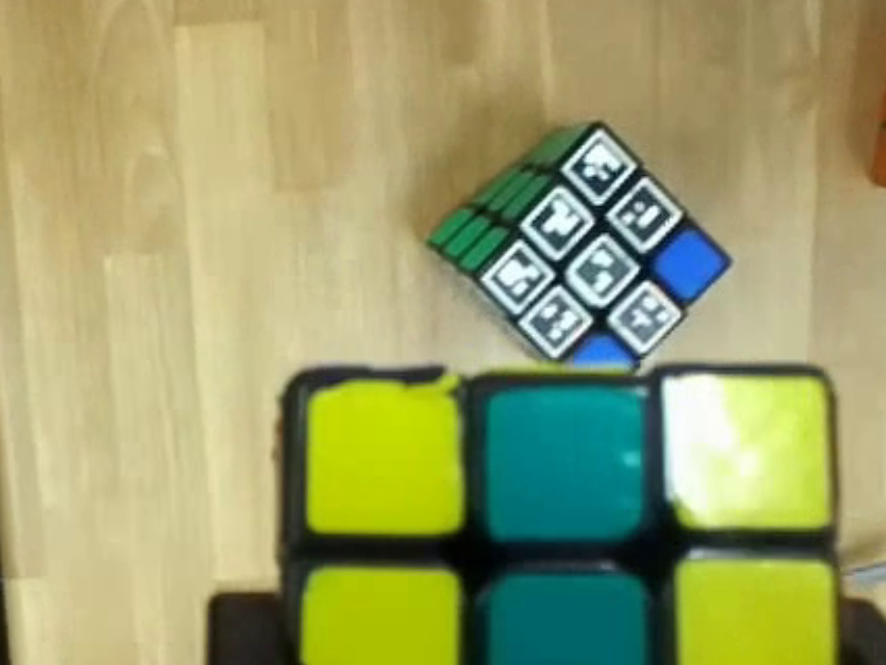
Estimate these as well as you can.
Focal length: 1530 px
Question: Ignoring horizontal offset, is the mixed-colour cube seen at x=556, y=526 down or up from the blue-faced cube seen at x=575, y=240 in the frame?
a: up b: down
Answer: b

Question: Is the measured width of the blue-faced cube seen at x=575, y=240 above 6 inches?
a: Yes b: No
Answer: b

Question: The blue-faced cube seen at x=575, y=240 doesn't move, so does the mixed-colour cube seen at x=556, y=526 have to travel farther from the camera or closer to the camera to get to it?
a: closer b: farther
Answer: b

